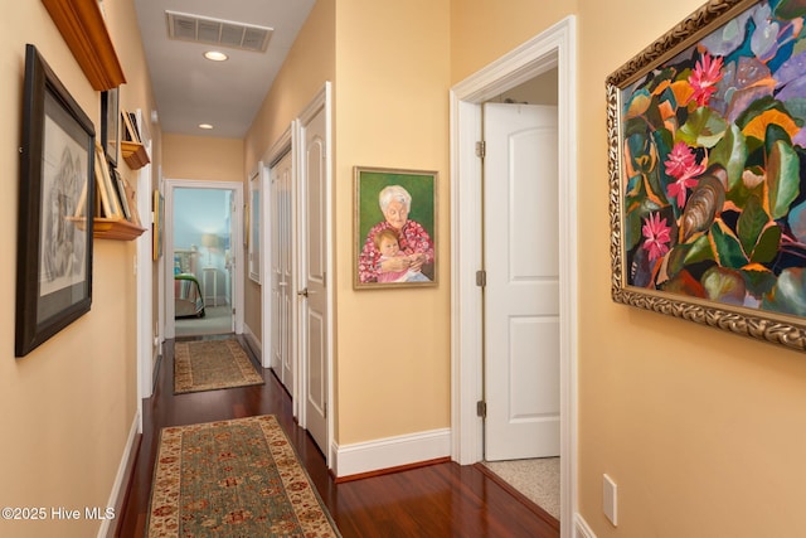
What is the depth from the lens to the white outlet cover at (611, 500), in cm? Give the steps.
Edges: (610, 477), (611, 524)
Physical size across the line of sight ≈ 16.0 cm
Size in pixels = √((611 - 610)² + (524 - 477)²) = 47 px
Focal length ≈ 500 px
Distance = focal length · physical size / size in pixels = 500 · 16.0 / 47 = 170.2 cm
